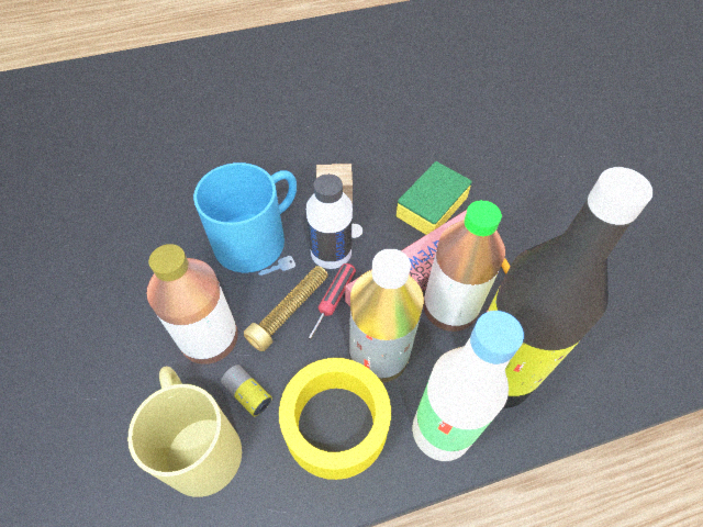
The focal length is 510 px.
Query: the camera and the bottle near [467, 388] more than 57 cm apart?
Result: Nope
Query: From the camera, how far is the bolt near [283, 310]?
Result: 56.5 cm
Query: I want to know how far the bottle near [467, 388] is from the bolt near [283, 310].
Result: 25.5 cm
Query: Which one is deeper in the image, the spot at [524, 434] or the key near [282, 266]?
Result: The key near [282, 266]
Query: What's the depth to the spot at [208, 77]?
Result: 81.4 cm
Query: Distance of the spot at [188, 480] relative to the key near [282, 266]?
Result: 27.0 cm
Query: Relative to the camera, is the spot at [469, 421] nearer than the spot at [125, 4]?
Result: Yep
